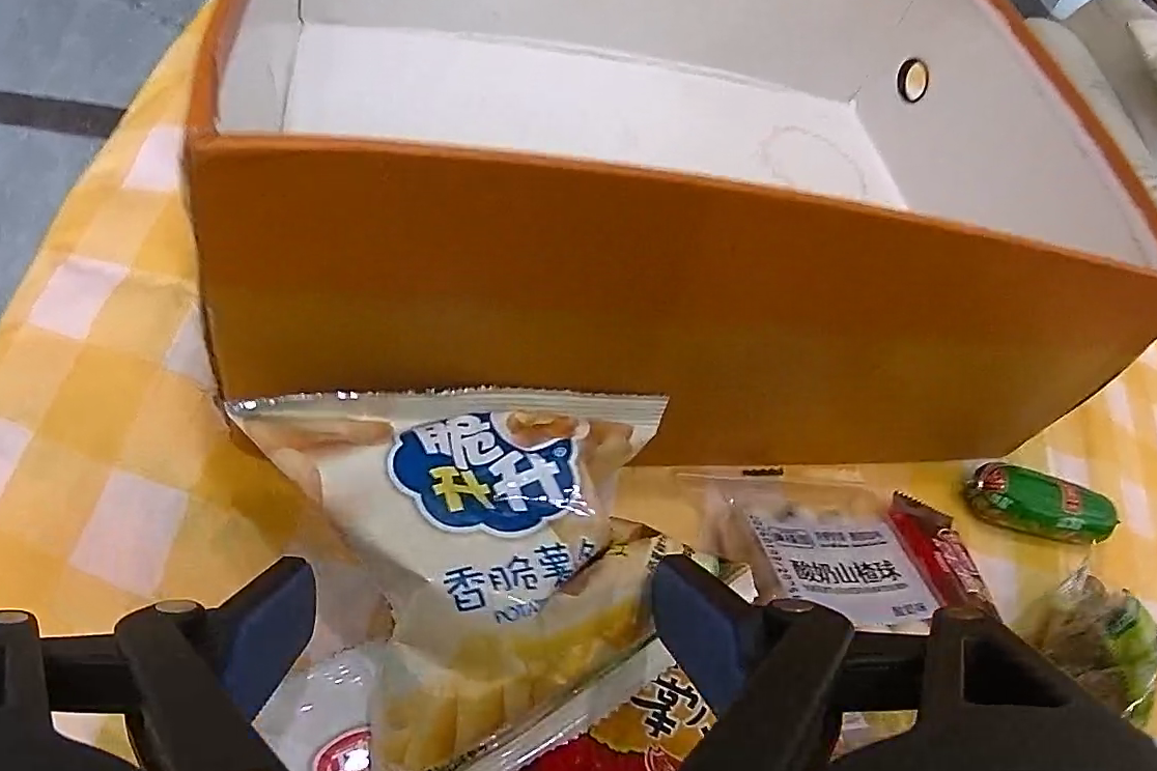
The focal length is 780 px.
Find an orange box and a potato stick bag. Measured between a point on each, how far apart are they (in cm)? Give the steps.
Orange box: at (545, 98), depth: about 31.2 cm
Potato stick bag: at (477, 501), depth: about 14.9 cm
Offset in the image plane: about 14.7 cm
Depth offset = 31.2 - 14.9 = 16.3 cm
Straight-line distance = sqrt(offset in the image plane^2 + depth offset^2) = sqrt(14.7^2 + 16.3^2) = 21.9 cm
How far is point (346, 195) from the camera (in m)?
0.12
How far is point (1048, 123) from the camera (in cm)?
23.6
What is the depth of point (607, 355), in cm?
17.3
